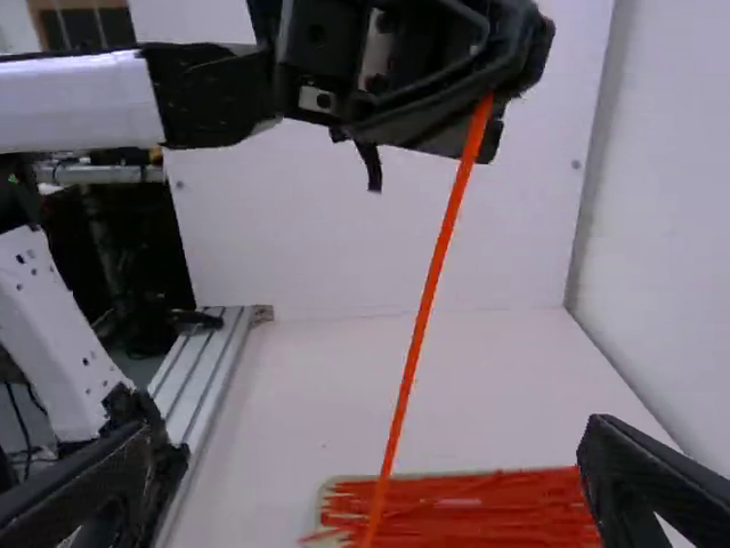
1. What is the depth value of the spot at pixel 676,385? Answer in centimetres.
65.3 cm
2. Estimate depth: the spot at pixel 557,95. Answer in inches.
30.1 in
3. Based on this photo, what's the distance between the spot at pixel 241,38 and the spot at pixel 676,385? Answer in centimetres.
85.2 cm
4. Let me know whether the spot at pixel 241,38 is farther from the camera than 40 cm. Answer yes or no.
yes
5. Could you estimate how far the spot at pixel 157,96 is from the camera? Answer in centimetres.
25.6 cm
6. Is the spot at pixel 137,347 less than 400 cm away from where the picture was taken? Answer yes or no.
yes
